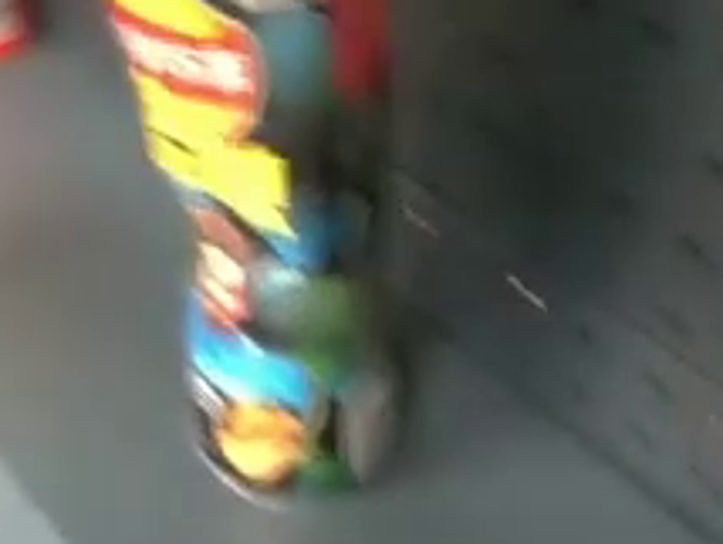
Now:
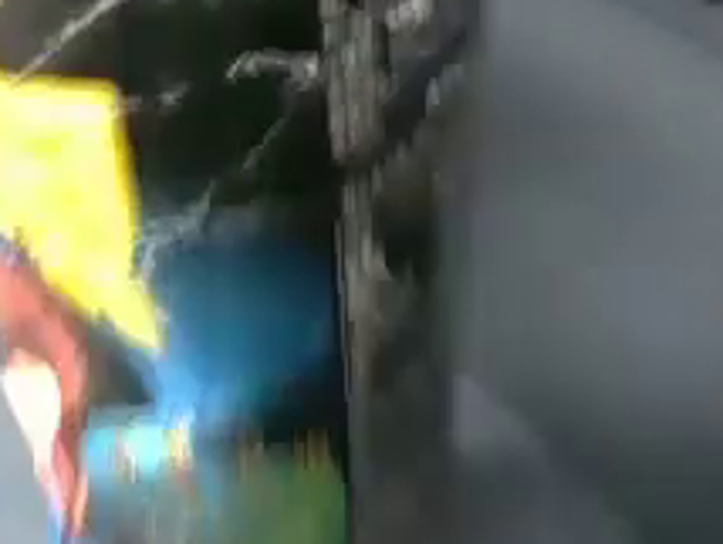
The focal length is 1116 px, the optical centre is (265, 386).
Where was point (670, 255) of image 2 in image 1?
hidden
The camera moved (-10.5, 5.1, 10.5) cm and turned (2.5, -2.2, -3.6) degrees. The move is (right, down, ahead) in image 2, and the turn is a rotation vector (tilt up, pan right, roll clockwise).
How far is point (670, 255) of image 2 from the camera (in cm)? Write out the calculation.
Same point in image 1: hidden, so can't triangulate
Depth ≈ 30.4 cm
